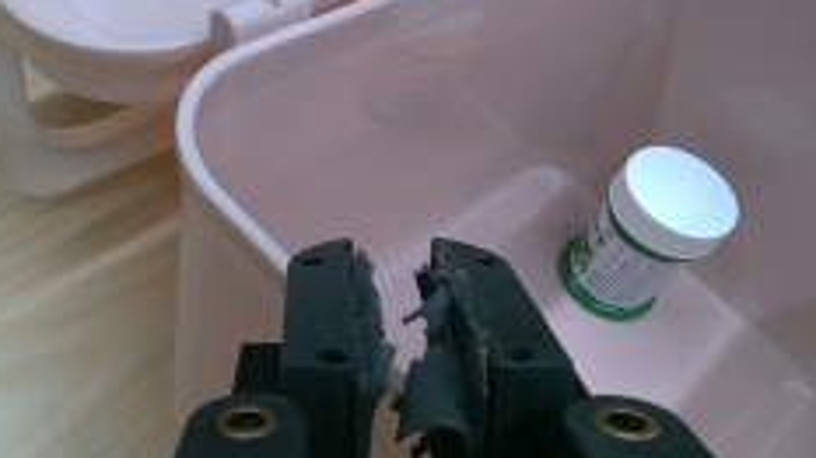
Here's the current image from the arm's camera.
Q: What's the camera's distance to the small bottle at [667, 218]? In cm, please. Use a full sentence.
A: From the viewpoint of this photo, the small bottle at [667, 218] is 24 cm away.
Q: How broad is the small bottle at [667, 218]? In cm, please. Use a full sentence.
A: The small bottle at [667, 218] is approximately 3 cm in width.
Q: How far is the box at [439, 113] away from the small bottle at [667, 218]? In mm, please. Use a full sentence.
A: The small bottle at [667, 218] lies at a distance from the box at [439, 113] of about 83 mm.
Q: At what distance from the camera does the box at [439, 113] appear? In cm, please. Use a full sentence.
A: The z-distance from the camera to the box at [439, 113] is 23 cm.
